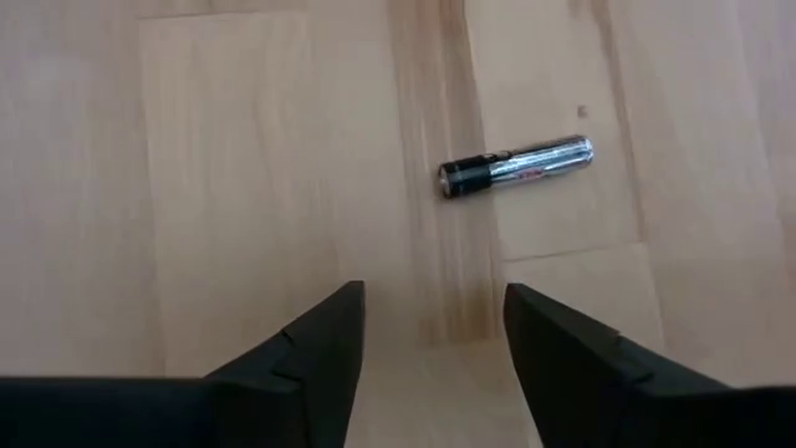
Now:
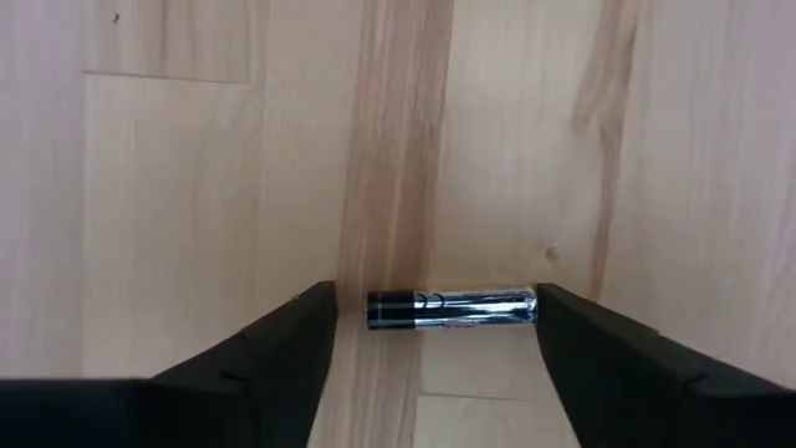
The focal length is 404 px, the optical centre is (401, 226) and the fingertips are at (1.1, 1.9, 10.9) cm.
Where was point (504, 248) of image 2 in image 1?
[544, 111]
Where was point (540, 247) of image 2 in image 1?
[572, 108]
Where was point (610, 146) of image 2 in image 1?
[601, 20]
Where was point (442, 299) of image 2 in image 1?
[510, 154]
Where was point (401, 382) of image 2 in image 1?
[484, 251]
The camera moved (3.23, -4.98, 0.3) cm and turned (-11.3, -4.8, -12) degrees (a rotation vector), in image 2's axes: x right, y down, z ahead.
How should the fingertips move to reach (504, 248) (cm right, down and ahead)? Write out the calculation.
Same point in image 1: (544, 111)
Lens distortion: small
Without the rotation = (544, 111) rotated by (11.3, 4.8, 12) degrees = (628, 54)
Disparity in y = 54 - 248 = -194 px
Pixels from centre = 54 - 226 = -172 px
Depth = (focal length × move down - pixels from centre × move ahead) / disparity = (404 × (-4.98) - (-172) × 0.3) / (-194) = (-2011.92 - (-51.6)) / (-194) = -1960.32 / (-194) = 10.1 cm
Right of the camera = (x - centre x) × depth / focal length = (504 - 401) × 10.1 / 404 = 2.6 cm
Down from the camera = (y - centre y) × depth / focal length = (248 - 226) × 10.1 / 404 = 0.5 cm
Offset = (right, down, depth) - fingertips = (2.6, 0.5, 10.1) - (1.1, 1.9, 10.9) = (1.5, -1.4, -0.8) cm
Would the fingertips close on that exact spot? maybe
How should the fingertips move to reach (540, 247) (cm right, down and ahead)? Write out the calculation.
Same point in image 1: (572, 108)
Lens distortion: small
Without the rotation = (572, 108) rotated by (11.3, 4.8, 12) degrees = (661, 56)
Disparity in y = 56 - 247 = -191 px
Pixels from centre = 56 - 226 = -170 px
Depth = (focal length × move down - pixels from centre × move ahead) / disparity = (404 × (-4.98) - (-170) × 0.3) / (-191) = (-2011.92 - (-51)) / (-191) = -1960.92 / (-191) = 10.3 cm
Right of the camera = (x - centre x) × depth / focal length = (540 - 401) × 10.3 / 404 = 3.5 cm
Down from the camera = (y - centre y) × depth / focal length = (247 - 226) × 10.3 / 404 = 0.5 cm
Offset = (right, down, depth) - fingertips = (3.5, 0.5, 10.3) - (1.1, 1.9, 10.9) = (2.4, -1.4, -0.6) cm
Would the fingertips close on that exact spot? maybe
